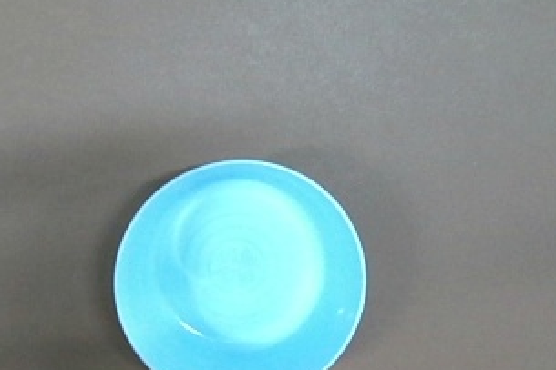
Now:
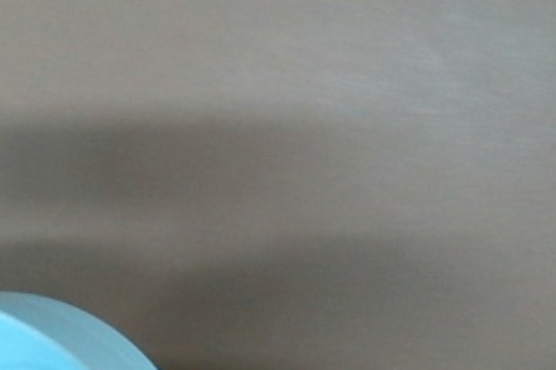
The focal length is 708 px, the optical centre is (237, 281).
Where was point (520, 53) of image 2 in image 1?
[307, 14]
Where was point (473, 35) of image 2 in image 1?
[274, 7]
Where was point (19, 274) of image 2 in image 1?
out of view
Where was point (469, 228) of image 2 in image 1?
[296, 139]
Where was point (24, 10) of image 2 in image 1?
out of view
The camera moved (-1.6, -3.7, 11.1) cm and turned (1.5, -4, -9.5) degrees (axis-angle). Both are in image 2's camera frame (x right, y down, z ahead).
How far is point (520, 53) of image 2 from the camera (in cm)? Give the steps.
In image 1: (307, 14)
Lens distortion: small
Corrected for the turn = (307, 14) rotated by (-1.5, 4, 9.5) degrees = (398, 51)
Shift in x = 398 - 520 = -122 px
Pixels from centre = 398 - 237 = 161 px
Depth = (focal length × move right - pixels from centre × move ahead) / shift = (708 × (-1.6) - 161 × 11.1) / (-122) = (-1132.8 - 1787.1) / (-122) = -2919.9 / (-122) = 23.9 cm
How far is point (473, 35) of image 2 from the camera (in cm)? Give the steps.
In image 1: (274, 7)
Lens distortion: small
Corrected for the turn = (274, 7) rotated by (-1.5, 4, 9.5) degrees = (366, 40)
Shift in x = 366 - 473 = -107 px
Pixels from centre = 366 - 237 = 129 px
Depth = (focal length × move right - pixels from centre × move ahead) / shift = (708 × (-1.6) - 129 × 11.1) / (-107) = (-1132.8 - 1431.9) / (-107) = -2564.7 / (-107) = 24.0 cm
